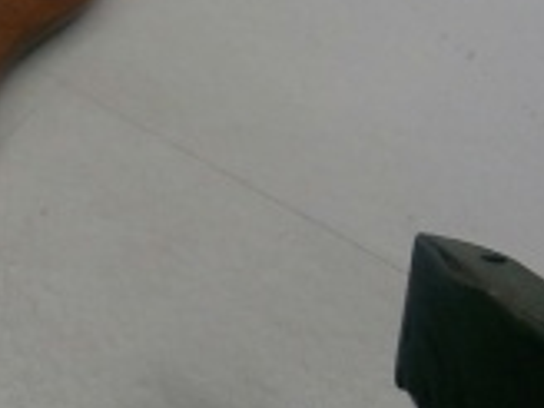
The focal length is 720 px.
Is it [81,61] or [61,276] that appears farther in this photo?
[81,61]

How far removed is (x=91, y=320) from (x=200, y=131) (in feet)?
0.190

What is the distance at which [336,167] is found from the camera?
18.2 cm

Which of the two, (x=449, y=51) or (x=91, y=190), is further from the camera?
(x=449, y=51)

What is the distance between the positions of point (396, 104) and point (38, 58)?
94 mm

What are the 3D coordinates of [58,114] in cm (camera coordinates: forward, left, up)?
(17.9, 5.4, 2.3)

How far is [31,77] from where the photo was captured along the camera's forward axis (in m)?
0.184

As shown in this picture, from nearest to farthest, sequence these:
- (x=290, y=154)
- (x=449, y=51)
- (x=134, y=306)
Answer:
(x=134, y=306), (x=290, y=154), (x=449, y=51)

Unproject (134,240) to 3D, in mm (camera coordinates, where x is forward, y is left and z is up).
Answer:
(162, 31, -8)

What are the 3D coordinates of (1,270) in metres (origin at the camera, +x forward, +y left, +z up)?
(0.152, 0.060, -0.015)

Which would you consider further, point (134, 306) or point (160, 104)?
point (160, 104)

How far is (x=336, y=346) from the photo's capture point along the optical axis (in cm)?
15.6

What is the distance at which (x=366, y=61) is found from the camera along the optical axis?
204mm

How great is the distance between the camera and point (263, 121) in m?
0.187

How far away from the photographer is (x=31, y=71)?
7.32 inches

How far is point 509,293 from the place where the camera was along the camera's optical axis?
8.6 centimetres

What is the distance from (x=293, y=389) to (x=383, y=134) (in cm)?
7.2

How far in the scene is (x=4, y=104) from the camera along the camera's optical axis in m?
0.178

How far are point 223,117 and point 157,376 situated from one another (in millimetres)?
71

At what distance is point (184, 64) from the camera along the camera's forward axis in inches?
7.64

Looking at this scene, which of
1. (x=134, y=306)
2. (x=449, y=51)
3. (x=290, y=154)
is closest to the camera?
(x=134, y=306)

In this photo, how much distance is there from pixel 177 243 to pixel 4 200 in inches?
1.66

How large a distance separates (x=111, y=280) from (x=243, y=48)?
0.259 ft
